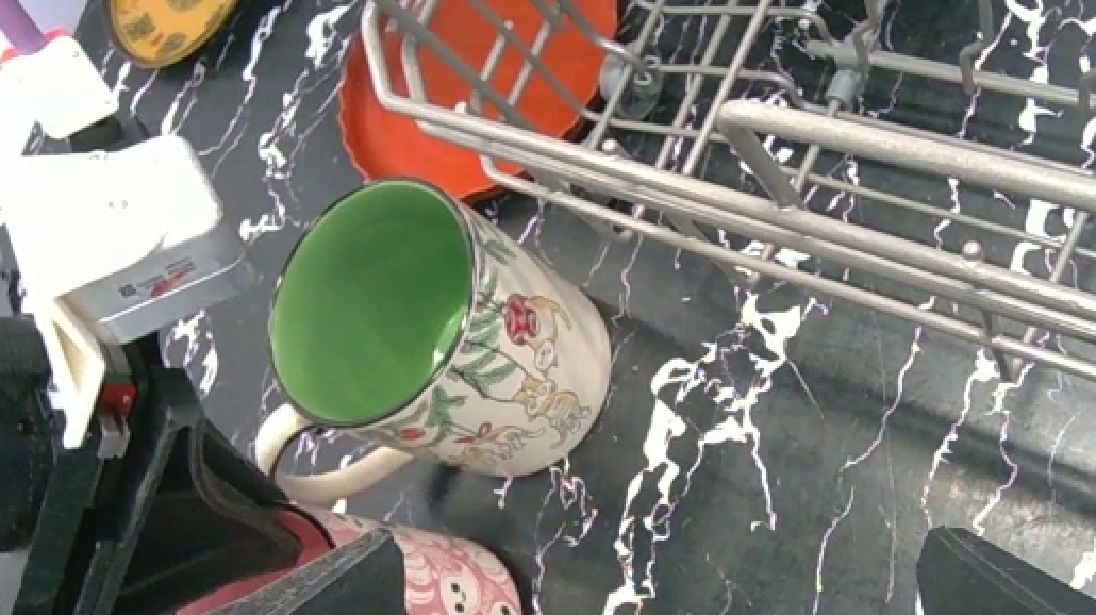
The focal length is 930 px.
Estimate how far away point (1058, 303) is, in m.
0.21
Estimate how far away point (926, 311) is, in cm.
35.6
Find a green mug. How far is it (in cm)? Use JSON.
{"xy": [394, 341], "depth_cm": 41.5}
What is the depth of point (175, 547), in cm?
28.5
